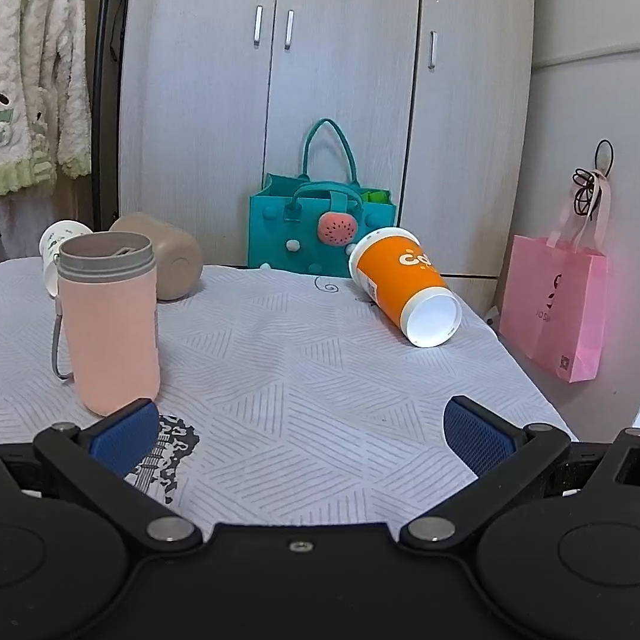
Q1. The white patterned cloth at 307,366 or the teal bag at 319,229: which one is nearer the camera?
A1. the white patterned cloth

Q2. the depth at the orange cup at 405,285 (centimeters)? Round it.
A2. 42 centimeters

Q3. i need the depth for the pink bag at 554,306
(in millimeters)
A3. 848 millimeters

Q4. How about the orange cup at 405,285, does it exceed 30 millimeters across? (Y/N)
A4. Y

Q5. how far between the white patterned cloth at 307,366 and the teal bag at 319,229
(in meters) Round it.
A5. 0.54 meters

